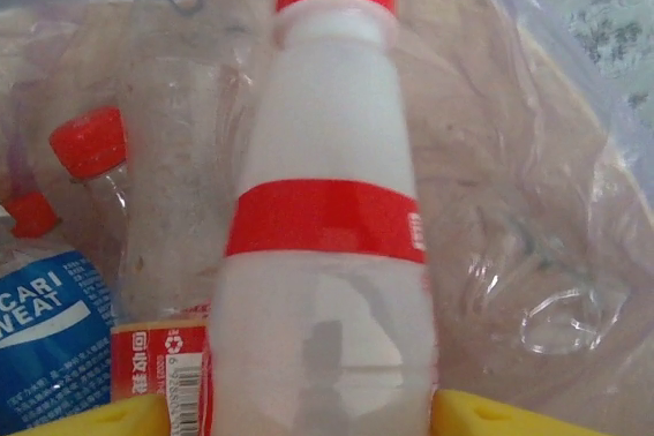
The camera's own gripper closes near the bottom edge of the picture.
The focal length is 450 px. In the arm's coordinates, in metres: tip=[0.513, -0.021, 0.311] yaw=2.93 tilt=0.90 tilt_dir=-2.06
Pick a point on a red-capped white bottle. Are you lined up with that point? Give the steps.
Red-capped white bottle: at (324, 306)
Spot straight below the gripper: (296, 418)
Error right in the image ≈ -0.003 m
Error up in the image ≈ 0.018 m
Image right, in the arm's axes = (cos(yaw), sin(yaw)) = (cos(2.93), sin(2.93)) = (-0.978, 0.210)
Image up, in the arm's axes = (-sin(yaw), cos(yaw)) = (-0.210, -0.978)
Move = error right × image right + error up × image up = -0.003 × (-0.978, 0.210) + 0.018 × (-0.210, -0.978) = (-0.001, -0.018) m
Target = tip + move = (0.513, -0.021) + (-0.001, -0.018) = (0.512, -0.039) m
Length of the move = √((-0.001)² + (-0.018)²) = 0.018 m
Lined up (within 0.02 m)? 0.018 < 0.02, so yes
